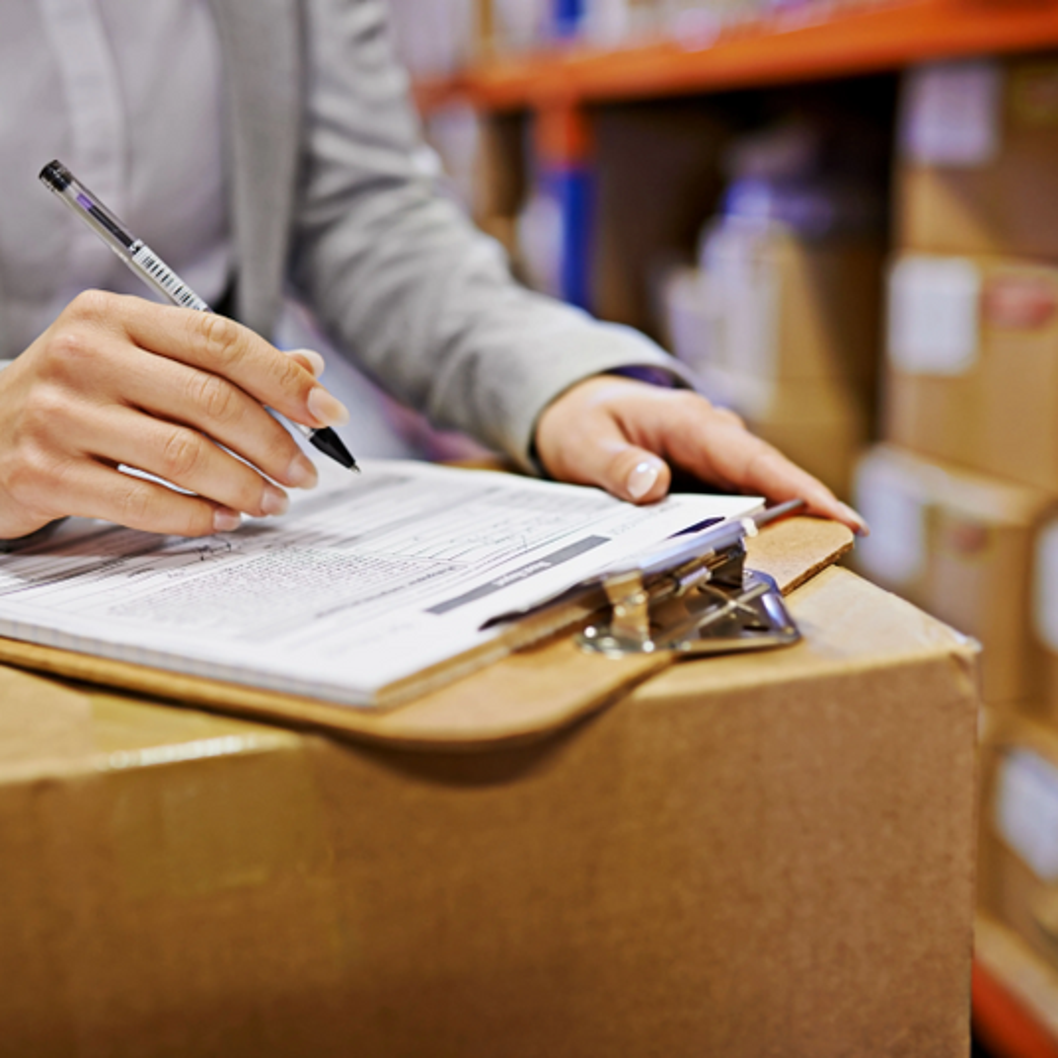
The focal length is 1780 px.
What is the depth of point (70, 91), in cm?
75.1
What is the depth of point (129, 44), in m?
0.775
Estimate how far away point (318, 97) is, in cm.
86.4
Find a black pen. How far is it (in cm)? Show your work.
Location: (158, 277)
Opposite edges: (44, 166), (356, 470)
Apparent size = √((356 - 44)² + (470 - 166)²) = 436 px
Physical size ≈ 14.4 cm
Distance from the camera = focal length · physical size / apparent size = 1780 · 14.4 / 436 = 58.8 cm
